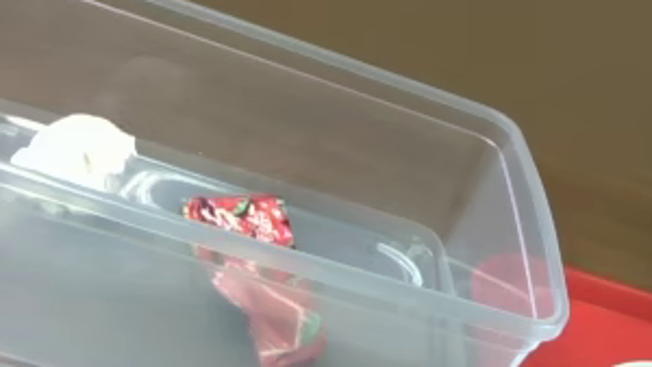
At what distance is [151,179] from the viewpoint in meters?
0.41

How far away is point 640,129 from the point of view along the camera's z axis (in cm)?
61.4

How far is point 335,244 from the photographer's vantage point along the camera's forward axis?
16.23 inches

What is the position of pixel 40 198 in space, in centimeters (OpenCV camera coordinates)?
(-8.5, 0.5, 22.1)

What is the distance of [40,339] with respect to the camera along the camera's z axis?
0.936 ft

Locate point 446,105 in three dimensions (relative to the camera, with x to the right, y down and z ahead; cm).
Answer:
(6.6, -4.3, 38.1)

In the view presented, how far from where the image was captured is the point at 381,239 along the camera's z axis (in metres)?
0.43

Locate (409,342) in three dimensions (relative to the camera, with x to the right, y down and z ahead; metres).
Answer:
(0.030, 0.057, 0.251)

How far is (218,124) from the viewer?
411mm

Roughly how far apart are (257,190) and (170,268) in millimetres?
187

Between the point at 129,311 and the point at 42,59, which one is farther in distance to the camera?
the point at 42,59

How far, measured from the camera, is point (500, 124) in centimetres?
37.6

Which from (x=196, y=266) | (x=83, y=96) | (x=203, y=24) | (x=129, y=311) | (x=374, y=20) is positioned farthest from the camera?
(x=374, y=20)

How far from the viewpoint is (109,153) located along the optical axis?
353mm

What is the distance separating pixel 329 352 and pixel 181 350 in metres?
0.06

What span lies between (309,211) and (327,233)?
0.02m

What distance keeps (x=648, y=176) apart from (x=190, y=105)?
1.467 feet

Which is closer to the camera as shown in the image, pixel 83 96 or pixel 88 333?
pixel 88 333

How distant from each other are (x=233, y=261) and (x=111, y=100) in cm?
21.4

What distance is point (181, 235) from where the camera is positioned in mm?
224

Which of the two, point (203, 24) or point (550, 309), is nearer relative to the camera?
point (550, 309)

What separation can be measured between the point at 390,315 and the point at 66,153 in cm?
18.9

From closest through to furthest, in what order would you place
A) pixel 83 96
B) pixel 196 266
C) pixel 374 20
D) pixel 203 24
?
pixel 196 266 → pixel 203 24 → pixel 83 96 → pixel 374 20
